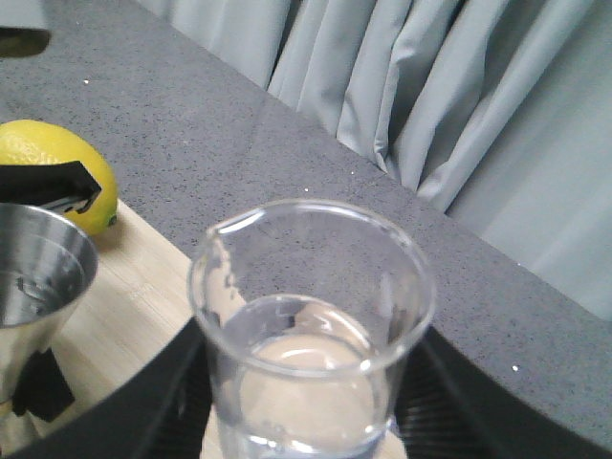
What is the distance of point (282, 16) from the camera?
1.957 feet

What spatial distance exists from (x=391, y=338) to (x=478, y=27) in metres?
0.420

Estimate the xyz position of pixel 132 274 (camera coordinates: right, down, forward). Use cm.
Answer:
(-11.5, 3.6, 30.5)

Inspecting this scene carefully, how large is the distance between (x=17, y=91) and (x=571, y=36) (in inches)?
20.40

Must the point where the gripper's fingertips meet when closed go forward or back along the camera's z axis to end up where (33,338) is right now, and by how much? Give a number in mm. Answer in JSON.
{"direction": "forward", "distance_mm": 39}

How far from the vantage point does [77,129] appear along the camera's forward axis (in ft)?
1.398

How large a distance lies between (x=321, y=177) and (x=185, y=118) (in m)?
0.161

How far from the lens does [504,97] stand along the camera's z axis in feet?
1.545

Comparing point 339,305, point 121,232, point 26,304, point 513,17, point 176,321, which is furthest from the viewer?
point 513,17

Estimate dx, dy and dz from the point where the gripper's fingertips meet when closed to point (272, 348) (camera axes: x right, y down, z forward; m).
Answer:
(-0.011, 0.005, 0.017)

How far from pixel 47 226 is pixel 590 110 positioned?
1.607ft

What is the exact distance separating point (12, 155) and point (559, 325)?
489 millimetres

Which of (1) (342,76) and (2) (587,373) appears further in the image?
(1) (342,76)

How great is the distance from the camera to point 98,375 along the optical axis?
249mm

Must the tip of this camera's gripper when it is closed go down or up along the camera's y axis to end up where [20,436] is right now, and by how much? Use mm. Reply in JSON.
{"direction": "down", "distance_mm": 68}

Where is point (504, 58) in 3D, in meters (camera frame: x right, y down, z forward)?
(0.198, -0.163, 0.480)

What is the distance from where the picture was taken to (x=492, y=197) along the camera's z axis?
1.835ft

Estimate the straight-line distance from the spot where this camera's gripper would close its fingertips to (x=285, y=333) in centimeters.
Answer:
2.1

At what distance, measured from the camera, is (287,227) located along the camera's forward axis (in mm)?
120

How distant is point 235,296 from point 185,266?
214 millimetres

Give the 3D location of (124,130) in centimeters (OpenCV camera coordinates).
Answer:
(-17.7, -8.5, 45.2)

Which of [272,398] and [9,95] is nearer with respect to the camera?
[272,398]

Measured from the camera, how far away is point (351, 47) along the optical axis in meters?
0.557

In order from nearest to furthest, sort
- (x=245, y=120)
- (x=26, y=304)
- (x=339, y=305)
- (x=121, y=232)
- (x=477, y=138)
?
(x=339, y=305) < (x=26, y=304) < (x=121, y=232) < (x=477, y=138) < (x=245, y=120)

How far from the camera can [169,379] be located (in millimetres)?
82

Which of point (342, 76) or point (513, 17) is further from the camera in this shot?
point (342, 76)

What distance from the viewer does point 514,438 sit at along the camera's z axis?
0.214 ft
